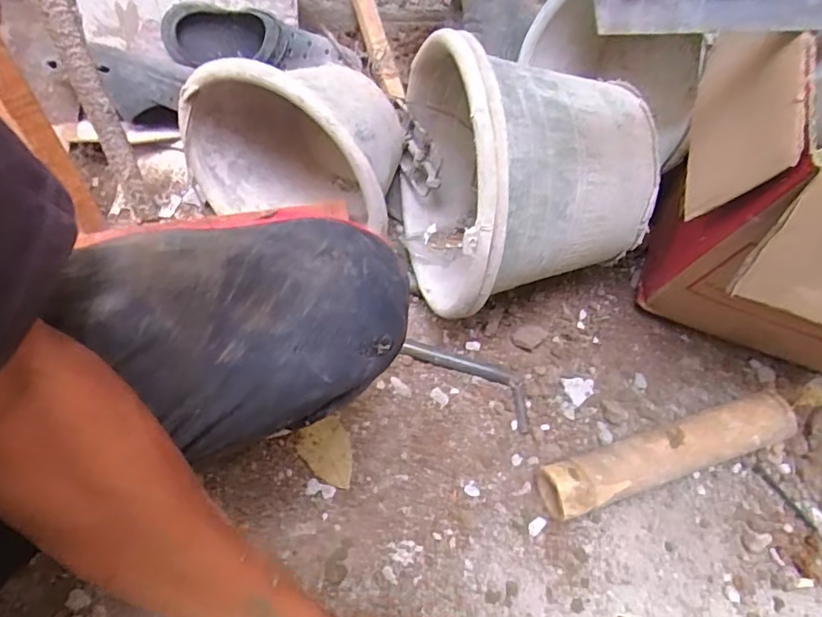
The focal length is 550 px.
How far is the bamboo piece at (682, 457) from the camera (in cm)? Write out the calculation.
Opposite edges: (541, 498), (794, 411)
Real size: about 30.1 cm
Apparent size = sqrt((794 - 541)^2 + (498 - 411)^2) = 268 px
Depth = focal length * real size / apparent size = 550 * 30.1 / 268 = 61.8 cm
